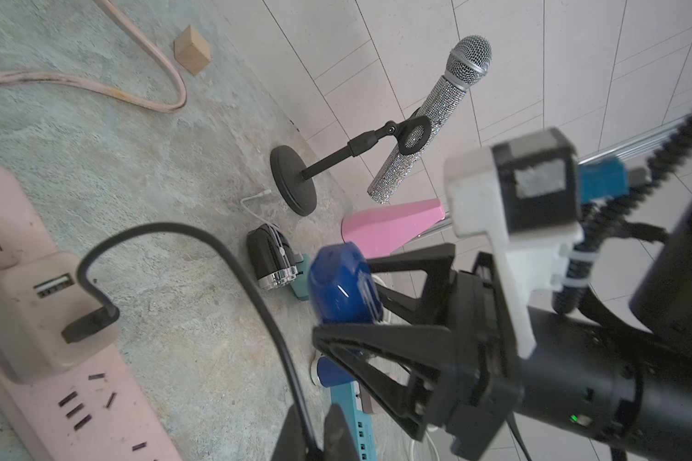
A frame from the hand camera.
Q1. Check: the pale charger block near 42,314 lies to the left of the end effector? Yes or no?
A1. Yes.

Q2. Suppose you drive the end effector forward by 2 centimeters. Would you still come up short of the pale charger block near 42,314? Yes or no?
A2. Yes.

